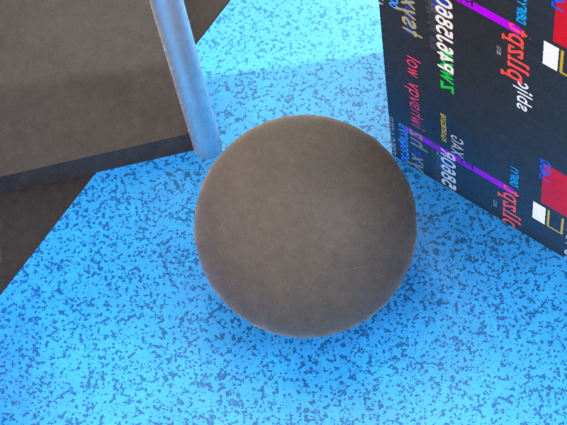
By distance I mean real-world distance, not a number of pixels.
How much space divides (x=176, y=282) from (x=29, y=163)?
6.3 cm

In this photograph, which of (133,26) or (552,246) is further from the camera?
(133,26)

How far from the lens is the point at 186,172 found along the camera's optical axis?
21.51 inches

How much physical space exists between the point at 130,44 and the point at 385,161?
12.1cm

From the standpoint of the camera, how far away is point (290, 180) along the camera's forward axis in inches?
18.28

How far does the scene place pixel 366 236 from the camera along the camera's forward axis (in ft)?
1.530

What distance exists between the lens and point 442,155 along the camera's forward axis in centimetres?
51.6

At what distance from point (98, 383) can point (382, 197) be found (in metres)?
0.112

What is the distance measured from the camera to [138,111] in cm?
54.6

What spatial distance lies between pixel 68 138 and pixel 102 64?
0.099 feet

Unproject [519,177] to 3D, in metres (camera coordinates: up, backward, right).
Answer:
(0.010, -0.493, 0.070)

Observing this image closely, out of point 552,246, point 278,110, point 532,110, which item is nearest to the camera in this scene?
point 532,110

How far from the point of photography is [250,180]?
1.537 feet

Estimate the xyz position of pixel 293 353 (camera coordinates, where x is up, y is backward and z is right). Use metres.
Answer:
(-0.044, -0.512, 0.003)

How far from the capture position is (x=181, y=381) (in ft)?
1.679

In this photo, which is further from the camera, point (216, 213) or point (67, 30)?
point (67, 30)

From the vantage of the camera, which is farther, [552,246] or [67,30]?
[67,30]

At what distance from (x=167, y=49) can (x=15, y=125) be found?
3.21 inches

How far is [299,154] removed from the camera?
469 mm

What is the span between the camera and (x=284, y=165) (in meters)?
0.467

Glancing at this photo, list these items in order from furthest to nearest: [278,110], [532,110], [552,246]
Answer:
1. [278,110]
2. [552,246]
3. [532,110]

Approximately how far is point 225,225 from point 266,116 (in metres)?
0.091

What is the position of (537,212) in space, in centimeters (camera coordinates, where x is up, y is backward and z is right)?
(0.0, -50.4, 7.7)
